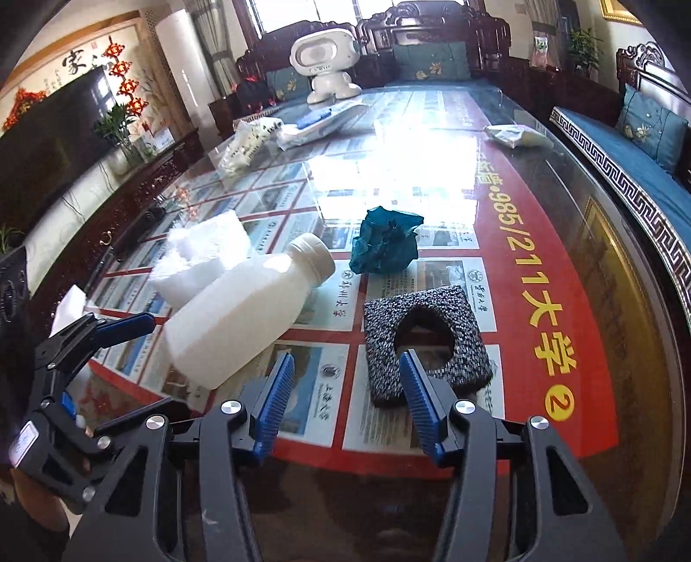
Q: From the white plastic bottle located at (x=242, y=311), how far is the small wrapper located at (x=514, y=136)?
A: 460 millimetres.
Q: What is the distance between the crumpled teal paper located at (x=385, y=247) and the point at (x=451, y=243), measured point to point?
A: 72 millimetres.
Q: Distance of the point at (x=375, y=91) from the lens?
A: 816 millimetres.
